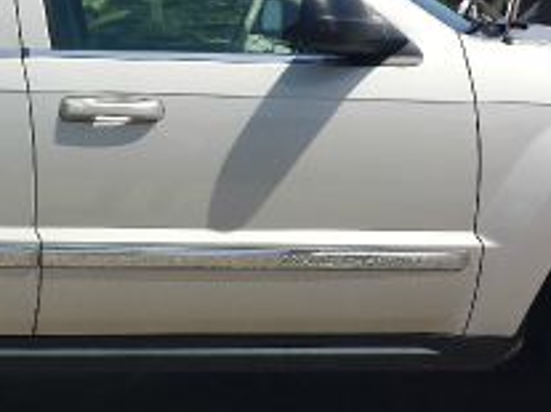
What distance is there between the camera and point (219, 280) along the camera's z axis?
4210 millimetres

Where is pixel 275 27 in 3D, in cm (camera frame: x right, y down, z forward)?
(0, -53, 433)

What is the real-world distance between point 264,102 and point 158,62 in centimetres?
33

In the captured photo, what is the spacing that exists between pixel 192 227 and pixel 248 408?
1291 mm

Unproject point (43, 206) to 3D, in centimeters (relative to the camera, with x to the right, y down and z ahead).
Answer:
(-67, 0, 412)

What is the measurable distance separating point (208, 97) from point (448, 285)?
0.90 m

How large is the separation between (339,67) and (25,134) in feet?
3.06

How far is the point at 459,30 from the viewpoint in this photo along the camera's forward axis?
4427mm

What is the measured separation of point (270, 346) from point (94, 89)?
0.94 metres

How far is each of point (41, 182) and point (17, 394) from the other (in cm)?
156

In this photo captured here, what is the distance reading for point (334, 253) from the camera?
4.25 metres

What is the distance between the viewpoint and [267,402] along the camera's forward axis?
5345 millimetres

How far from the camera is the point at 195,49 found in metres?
4.27

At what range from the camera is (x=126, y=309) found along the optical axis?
422 centimetres

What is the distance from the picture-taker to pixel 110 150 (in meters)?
4.13

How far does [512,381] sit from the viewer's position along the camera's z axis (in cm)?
578

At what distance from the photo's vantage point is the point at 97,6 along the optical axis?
169 inches

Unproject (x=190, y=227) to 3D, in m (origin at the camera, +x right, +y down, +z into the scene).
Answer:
(-0.25, 0.06, 4.18)
